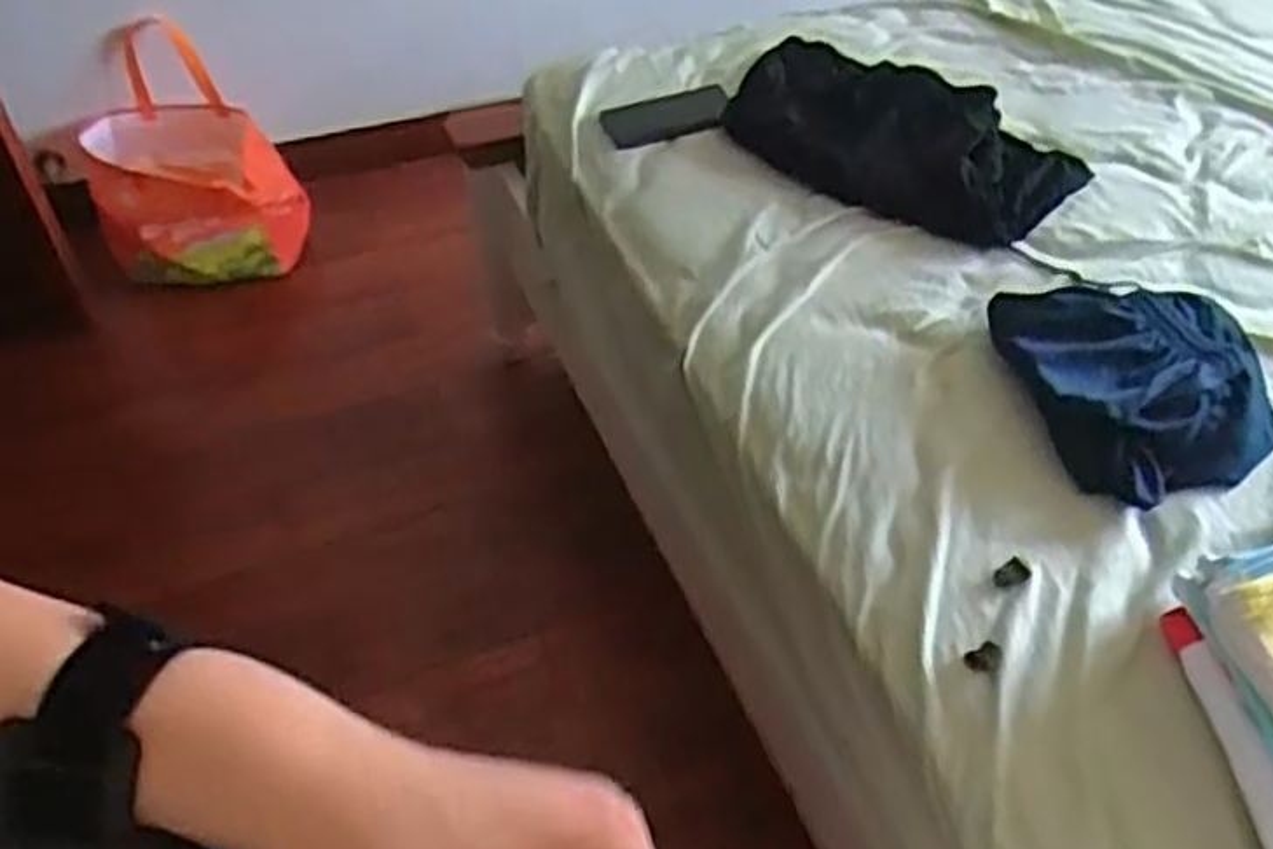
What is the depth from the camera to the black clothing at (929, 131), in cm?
125.3
